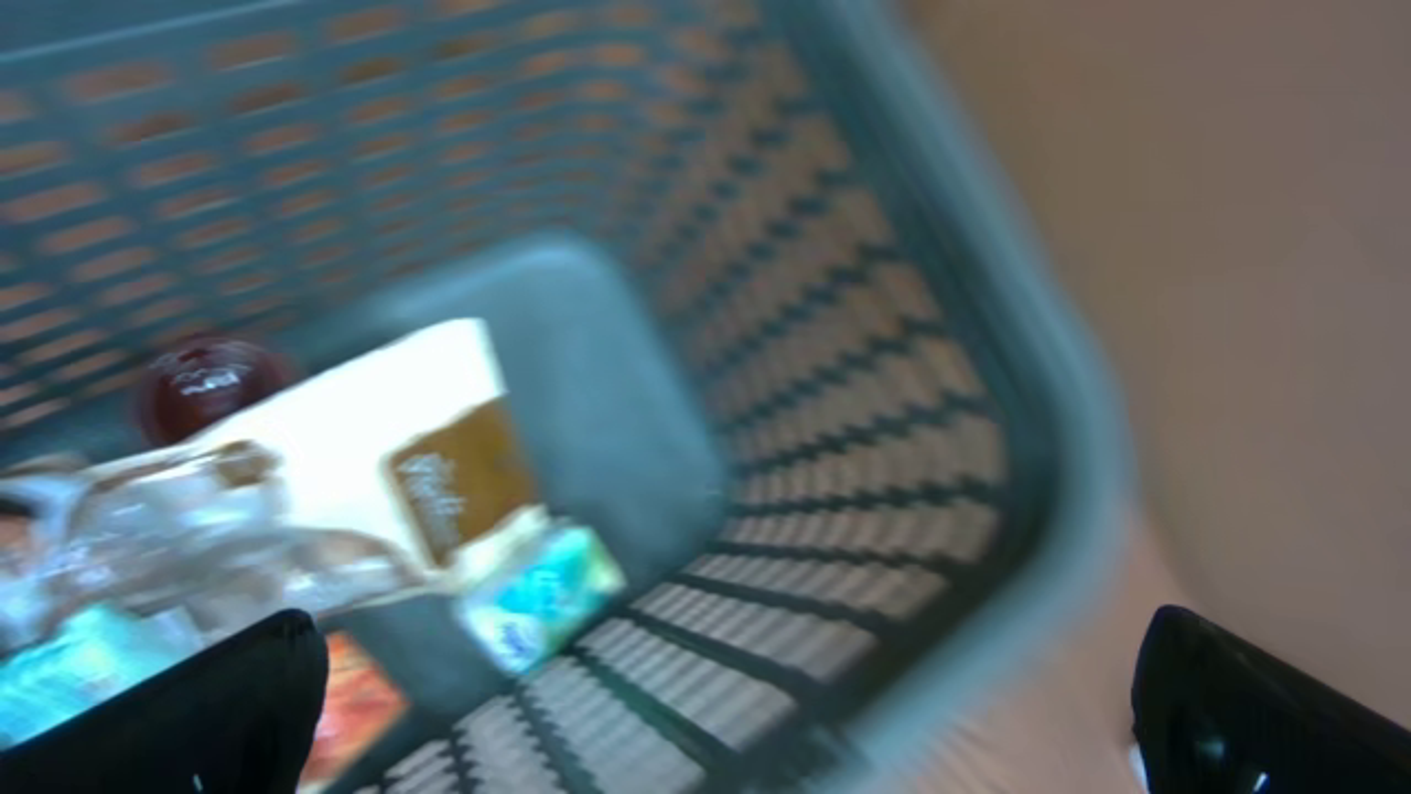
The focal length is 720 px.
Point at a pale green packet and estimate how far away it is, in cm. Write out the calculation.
Location: (521, 614)
Opposite edges: (482, 643), (606, 552)
Span in pixels = sqrt((606 - 482)**2 + (643 - 552)**2) = 154 px
True span ~ 7.9 cm
Distance from the camera = focal length * true span / span in pixels = 720 * 7.9 / 154 = 36.9 cm
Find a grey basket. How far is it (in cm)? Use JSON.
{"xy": [664, 179], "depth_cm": 38.0}
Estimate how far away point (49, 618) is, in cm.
28.5
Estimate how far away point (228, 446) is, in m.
0.30
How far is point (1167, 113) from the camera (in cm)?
51.4
